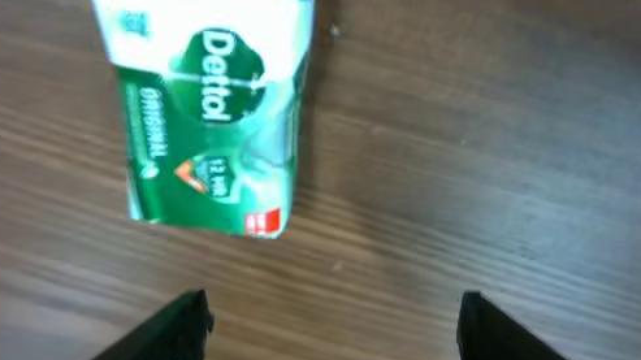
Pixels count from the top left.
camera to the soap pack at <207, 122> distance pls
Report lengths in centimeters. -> 12.1 cm
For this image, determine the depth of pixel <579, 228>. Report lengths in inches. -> 6.7 in
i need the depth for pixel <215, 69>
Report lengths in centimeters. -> 11.2 cm
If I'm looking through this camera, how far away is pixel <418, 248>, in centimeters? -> 18.5 cm
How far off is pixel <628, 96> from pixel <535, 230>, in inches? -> 2.5 in
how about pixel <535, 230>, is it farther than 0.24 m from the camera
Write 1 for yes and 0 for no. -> 0
